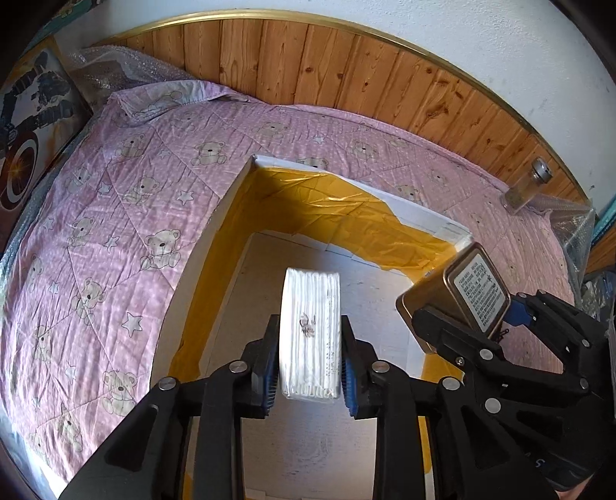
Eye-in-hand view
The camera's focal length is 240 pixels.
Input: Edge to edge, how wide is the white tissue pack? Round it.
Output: 1 inch.
